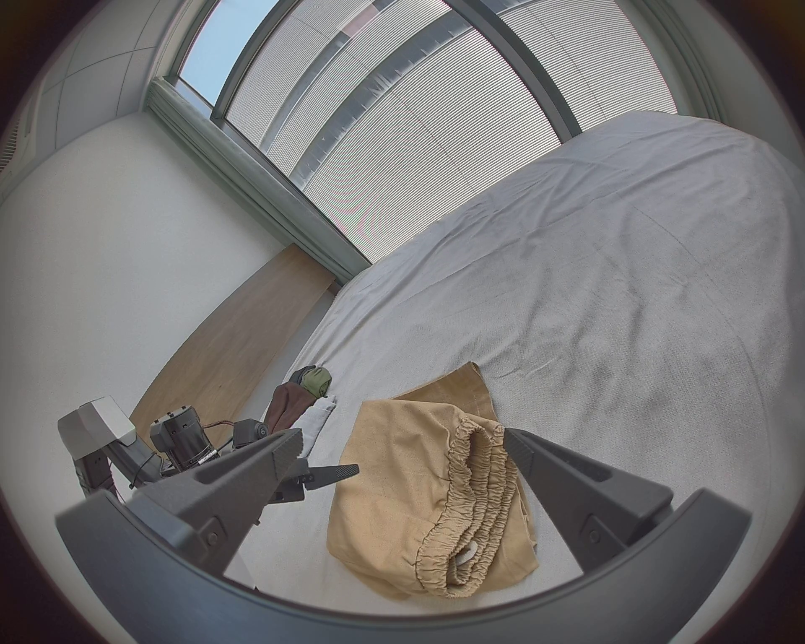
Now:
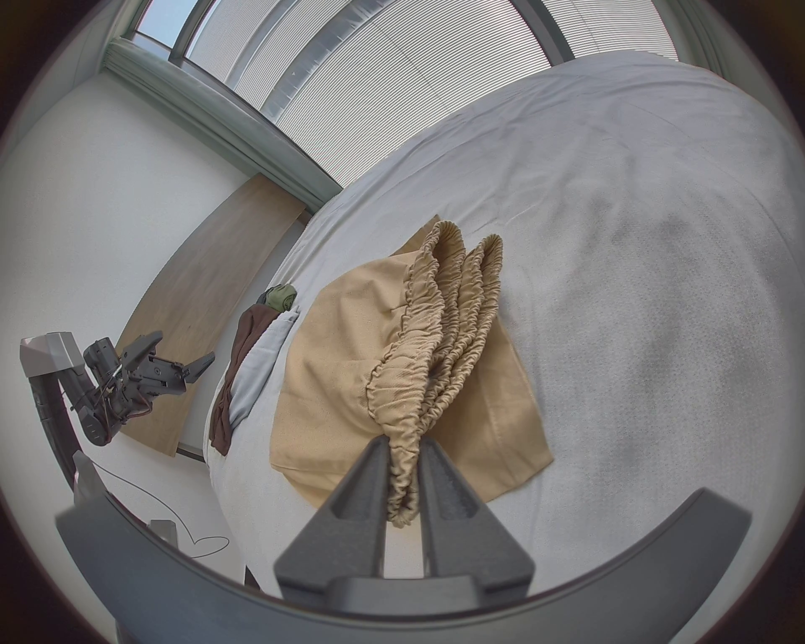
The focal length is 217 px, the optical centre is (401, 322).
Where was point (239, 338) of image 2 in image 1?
[274, 411]
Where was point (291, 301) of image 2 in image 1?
[326, 387]
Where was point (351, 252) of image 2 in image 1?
[387, 355]
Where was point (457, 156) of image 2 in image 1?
[483, 270]
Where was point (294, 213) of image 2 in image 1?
[325, 283]
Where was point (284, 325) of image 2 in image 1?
[322, 414]
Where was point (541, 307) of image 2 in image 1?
hidden
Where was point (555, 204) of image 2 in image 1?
[567, 364]
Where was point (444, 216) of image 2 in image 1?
[473, 352]
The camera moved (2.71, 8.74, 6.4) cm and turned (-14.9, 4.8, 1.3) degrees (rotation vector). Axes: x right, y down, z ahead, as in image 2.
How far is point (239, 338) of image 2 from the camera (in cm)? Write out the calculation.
Same point in image 1: (274, 411)
Lens distortion: too large to triangulate
Depth: about 53.7 cm
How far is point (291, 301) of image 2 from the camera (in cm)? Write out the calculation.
Same point in image 1: (326, 387)
Lens distortion: too large to triangulate
Depth: about 51.2 cm
